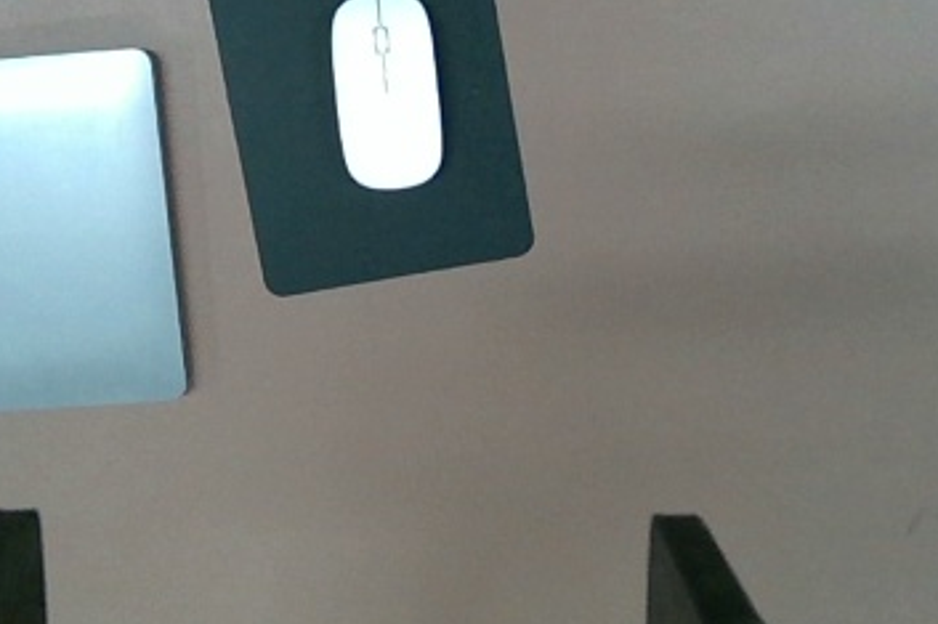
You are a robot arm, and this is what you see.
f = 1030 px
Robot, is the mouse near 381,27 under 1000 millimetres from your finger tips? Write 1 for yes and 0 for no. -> 1
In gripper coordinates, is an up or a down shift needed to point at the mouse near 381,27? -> up
